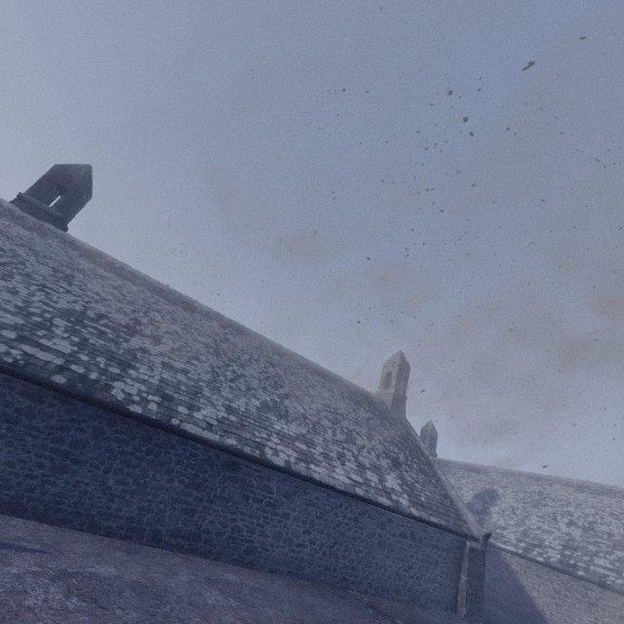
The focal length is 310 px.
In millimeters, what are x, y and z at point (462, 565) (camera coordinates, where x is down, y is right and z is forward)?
(10971, 6507, 13477)

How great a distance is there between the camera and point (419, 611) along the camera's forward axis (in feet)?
37.0

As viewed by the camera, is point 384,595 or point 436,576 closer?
point 384,595

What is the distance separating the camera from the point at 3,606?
14.4ft

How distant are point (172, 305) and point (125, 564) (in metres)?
10.8

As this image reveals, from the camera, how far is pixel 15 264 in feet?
36.5

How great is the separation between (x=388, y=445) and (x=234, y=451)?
9.74m

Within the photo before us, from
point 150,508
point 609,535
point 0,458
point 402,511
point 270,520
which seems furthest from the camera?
point 609,535

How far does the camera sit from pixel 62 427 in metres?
8.05

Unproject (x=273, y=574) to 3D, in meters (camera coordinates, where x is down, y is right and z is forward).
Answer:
(8.11, -1.19, 9.62)

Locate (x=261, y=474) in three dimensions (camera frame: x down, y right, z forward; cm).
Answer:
(535, -166, 1029)

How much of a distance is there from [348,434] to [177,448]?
8.31m

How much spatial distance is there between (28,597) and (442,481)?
1711cm

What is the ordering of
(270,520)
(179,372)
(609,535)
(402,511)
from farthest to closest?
(609,535)
(402,511)
(179,372)
(270,520)

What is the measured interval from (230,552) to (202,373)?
5800mm

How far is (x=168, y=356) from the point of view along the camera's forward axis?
1173 centimetres

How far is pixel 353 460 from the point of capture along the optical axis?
44.0ft

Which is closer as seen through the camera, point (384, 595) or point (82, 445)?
point (82, 445)

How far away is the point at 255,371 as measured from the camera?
48.1 feet

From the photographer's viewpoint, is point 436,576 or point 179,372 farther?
point 436,576

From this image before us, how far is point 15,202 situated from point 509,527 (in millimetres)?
34826

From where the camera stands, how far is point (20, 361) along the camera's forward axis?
8000 millimetres

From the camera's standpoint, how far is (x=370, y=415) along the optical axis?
1825 cm
